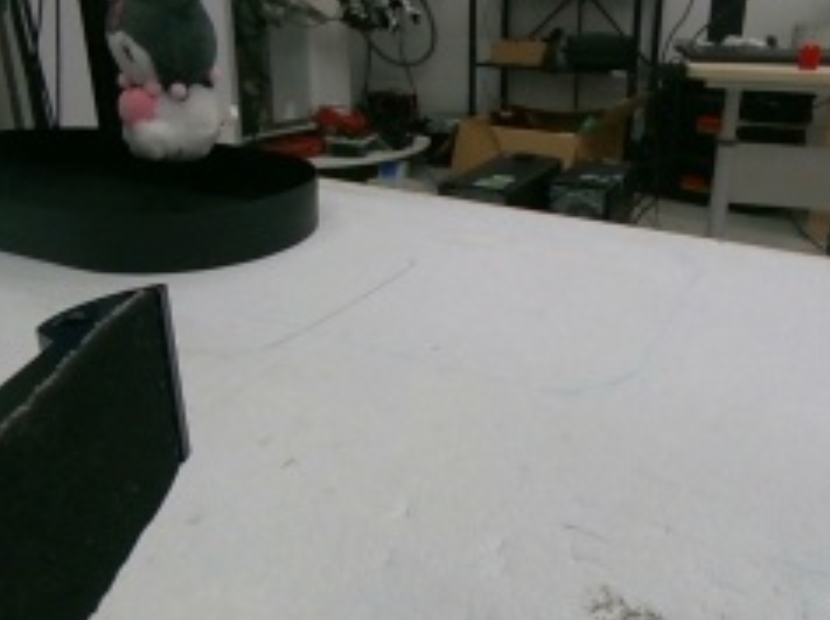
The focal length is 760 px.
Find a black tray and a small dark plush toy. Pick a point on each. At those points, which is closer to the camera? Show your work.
Black tray: at (47, 218), depth ≈ 37.1 cm
Small dark plush toy: at (159, 29), depth ≈ 41.7 cm
Depths: 37.1 < 41.7
Closer to the camera: black tray
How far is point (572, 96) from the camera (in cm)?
323.8
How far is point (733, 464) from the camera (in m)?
0.228
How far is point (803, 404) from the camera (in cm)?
26.0
